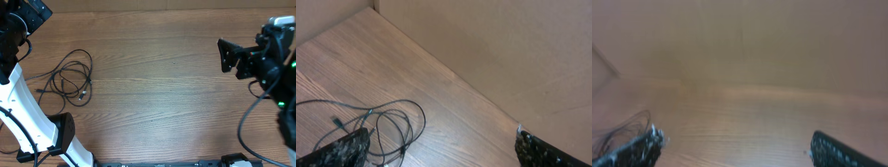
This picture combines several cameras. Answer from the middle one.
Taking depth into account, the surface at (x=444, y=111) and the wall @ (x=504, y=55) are 30.5 centimeters apart.
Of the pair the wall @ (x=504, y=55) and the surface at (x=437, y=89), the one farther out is the surface at (x=437, y=89).
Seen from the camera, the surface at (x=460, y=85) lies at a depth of 68.2 centimeters.
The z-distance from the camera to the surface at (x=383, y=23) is 66.4 centimeters.
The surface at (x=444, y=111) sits 60.5 centimeters from the camera.
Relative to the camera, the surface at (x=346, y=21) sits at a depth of 60.3 centimeters.
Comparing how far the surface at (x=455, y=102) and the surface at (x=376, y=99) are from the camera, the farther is the surface at (x=455, y=102).
